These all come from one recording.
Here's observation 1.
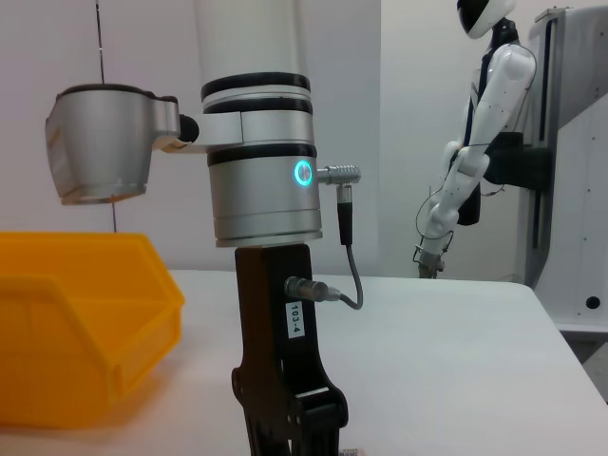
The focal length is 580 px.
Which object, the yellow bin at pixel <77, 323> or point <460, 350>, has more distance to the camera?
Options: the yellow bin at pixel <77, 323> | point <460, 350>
point <460, 350>
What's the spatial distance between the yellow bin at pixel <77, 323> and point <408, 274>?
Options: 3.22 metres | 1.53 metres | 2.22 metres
2.22 metres
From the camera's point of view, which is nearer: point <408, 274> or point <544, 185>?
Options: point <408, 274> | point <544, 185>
point <544, 185>
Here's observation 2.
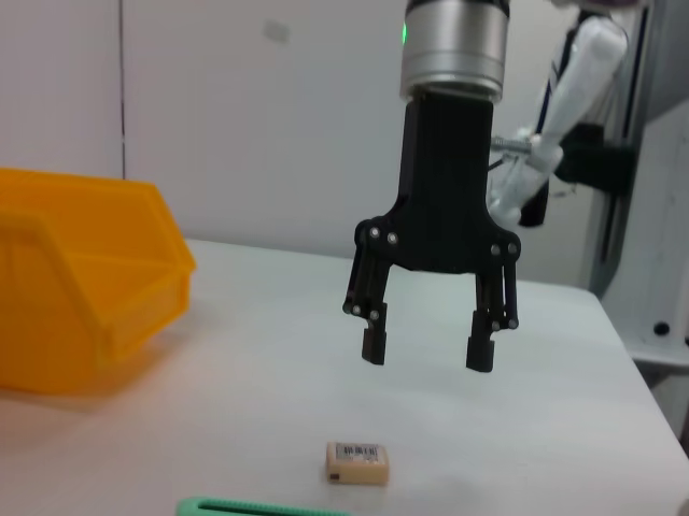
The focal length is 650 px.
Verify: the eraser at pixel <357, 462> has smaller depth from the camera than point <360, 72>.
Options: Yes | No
Yes
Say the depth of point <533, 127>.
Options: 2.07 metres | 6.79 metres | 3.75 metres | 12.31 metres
2.07 metres
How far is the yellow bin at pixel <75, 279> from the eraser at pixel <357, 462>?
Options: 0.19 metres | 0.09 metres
0.19 metres
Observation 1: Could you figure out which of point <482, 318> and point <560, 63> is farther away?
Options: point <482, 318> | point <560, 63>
point <560, 63>
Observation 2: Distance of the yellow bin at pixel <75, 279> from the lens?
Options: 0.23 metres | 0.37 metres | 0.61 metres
0.37 metres
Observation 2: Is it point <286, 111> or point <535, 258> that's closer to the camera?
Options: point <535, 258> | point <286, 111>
point <286, 111>
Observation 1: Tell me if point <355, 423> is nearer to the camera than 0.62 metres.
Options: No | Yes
Yes
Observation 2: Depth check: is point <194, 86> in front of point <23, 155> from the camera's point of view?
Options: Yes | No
No
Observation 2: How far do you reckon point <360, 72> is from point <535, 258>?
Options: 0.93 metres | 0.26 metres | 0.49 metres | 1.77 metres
1.77 metres
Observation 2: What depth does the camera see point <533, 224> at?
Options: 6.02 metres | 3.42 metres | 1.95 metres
1.95 metres
